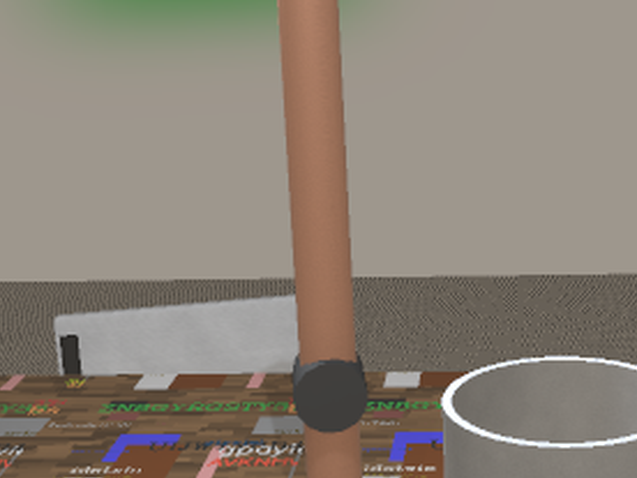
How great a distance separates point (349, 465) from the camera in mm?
941

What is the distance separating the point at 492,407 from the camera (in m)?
0.440

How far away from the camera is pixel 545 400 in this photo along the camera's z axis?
445 millimetres

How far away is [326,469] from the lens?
0.938 meters

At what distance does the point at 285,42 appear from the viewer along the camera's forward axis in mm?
871
